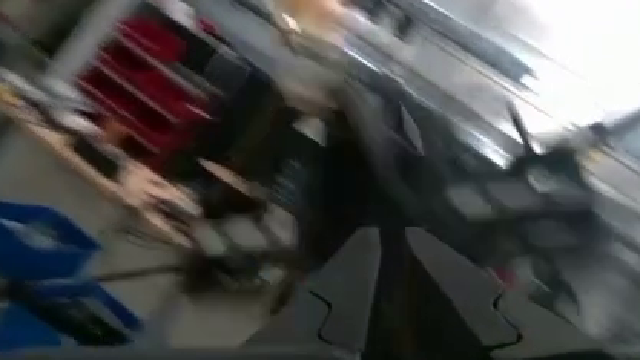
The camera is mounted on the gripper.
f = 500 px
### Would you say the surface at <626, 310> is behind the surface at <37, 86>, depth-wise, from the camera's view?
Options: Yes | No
Yes

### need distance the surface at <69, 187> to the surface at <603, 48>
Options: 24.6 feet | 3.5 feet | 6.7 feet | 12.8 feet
12.8 feet

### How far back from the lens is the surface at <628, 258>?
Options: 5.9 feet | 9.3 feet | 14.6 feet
14.6 feet

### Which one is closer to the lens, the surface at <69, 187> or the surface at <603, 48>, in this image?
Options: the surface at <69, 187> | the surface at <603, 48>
the surface at <603, 48>

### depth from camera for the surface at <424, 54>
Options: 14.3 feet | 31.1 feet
14.3 feet

